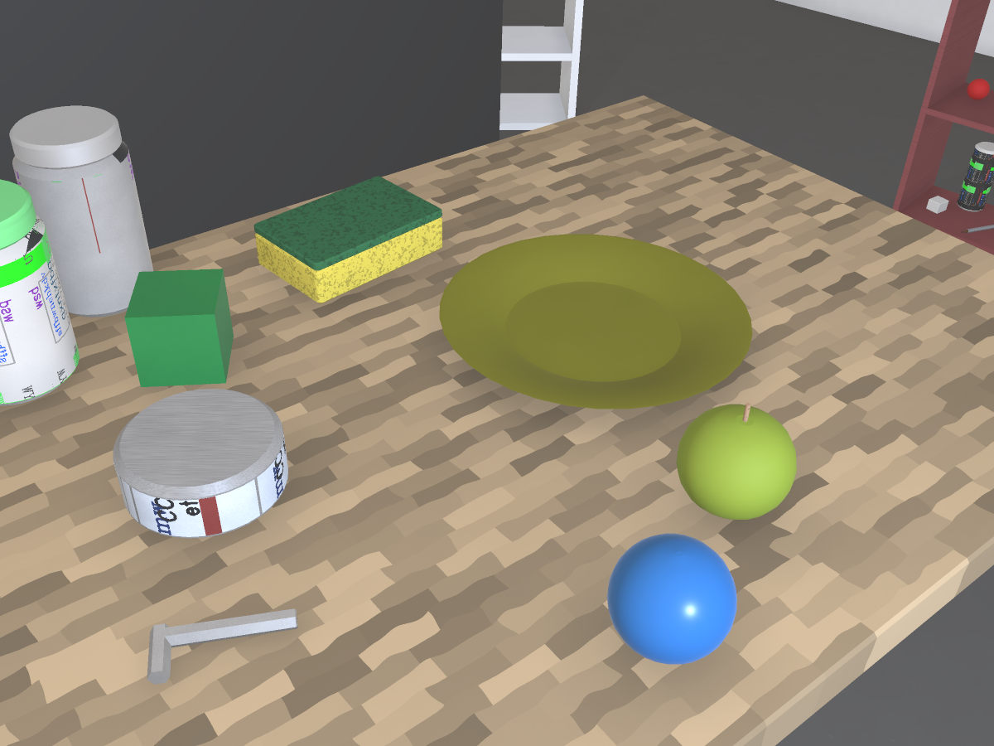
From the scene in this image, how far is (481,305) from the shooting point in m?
0.676

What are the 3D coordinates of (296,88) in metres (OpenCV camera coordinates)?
(-0.198, -0.280, 1.020)

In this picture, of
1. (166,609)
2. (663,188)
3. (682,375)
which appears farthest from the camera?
(663,188)

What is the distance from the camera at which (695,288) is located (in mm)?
695

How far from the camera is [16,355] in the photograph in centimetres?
57.8

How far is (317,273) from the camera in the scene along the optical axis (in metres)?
0.677

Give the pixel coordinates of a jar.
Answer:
(84, 204)

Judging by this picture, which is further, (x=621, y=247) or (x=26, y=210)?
(x=621, y=247)

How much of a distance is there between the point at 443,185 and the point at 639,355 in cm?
26.7

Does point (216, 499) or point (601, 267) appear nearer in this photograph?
point (216, 499)

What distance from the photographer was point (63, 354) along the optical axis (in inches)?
23.78

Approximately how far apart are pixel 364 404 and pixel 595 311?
173 mm

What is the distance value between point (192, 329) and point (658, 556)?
1.004ft

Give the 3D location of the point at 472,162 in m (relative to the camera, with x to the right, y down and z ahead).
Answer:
(-0.020, -0.176, 0.868)

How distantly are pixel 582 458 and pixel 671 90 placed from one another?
224.1 centimetres

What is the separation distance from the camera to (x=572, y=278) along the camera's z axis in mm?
716

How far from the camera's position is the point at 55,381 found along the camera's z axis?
60.4cm

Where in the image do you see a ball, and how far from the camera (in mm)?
[672,598], 433 mm

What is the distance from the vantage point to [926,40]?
2.994 meters
